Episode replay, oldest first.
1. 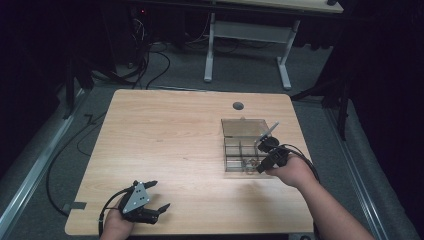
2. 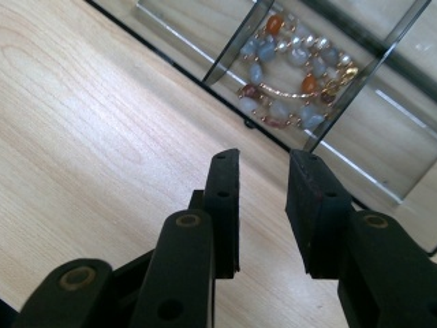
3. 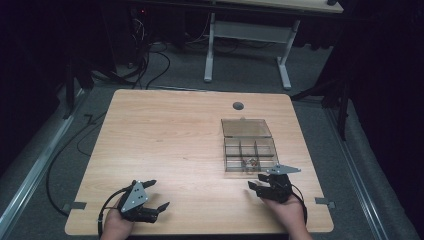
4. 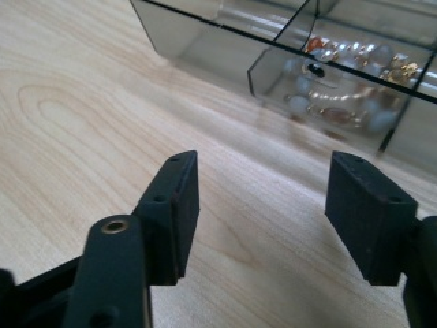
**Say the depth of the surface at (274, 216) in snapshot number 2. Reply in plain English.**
Roughly 165 mm from the viewpoint.

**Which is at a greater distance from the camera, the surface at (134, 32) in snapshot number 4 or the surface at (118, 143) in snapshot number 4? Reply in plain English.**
The surface at (134, 32) in snapshot number 4, by depth.

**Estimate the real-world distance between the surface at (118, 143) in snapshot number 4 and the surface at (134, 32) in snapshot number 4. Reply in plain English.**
About 83 mm.

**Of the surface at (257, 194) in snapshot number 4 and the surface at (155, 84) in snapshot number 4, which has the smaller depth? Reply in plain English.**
The surface at (257, 194) in snapshot number 4 is closer to the camera.

